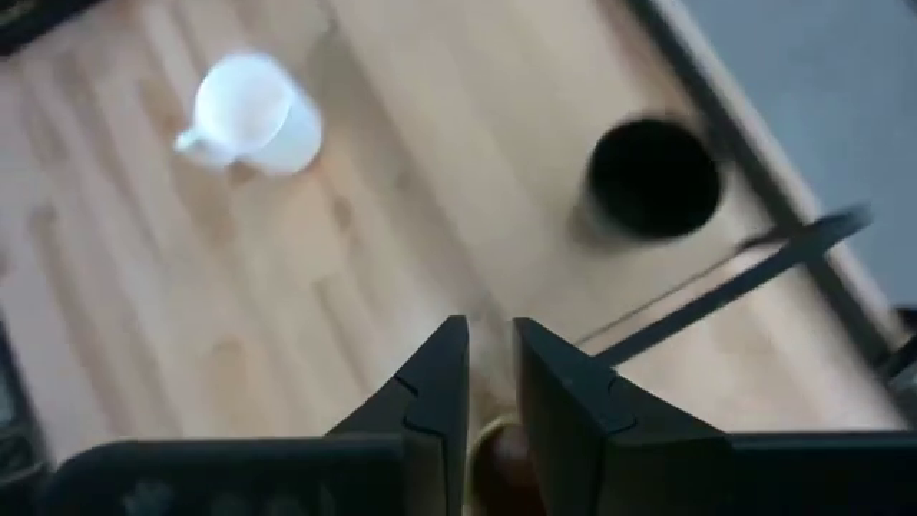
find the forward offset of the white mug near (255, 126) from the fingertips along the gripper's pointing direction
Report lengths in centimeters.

The white mug near (255, 126) is 32.2 cm ahead.

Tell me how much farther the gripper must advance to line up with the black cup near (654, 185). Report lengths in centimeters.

The black cup near (654, 185): 19.8 cm.

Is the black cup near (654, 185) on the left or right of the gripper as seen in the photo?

Right, judging by the image.

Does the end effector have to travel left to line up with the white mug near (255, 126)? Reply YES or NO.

YES

